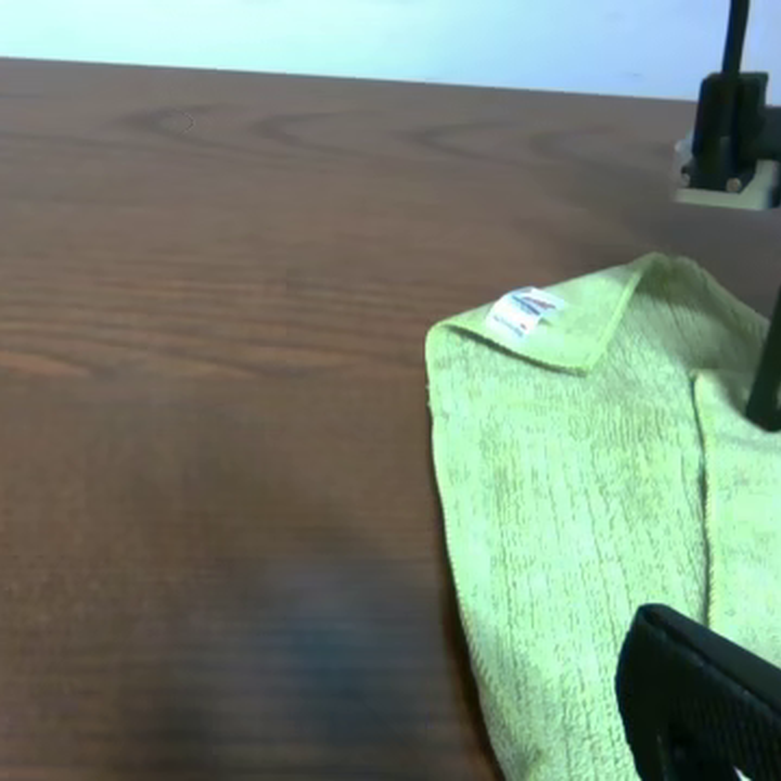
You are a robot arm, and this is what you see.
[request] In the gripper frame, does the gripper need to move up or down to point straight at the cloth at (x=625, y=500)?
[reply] The gripper should go down.
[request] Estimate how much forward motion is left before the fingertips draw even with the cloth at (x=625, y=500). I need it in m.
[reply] About 0.173 m along the axis.
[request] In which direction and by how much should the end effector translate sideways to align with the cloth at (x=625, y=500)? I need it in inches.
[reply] It's 5.5 in right.
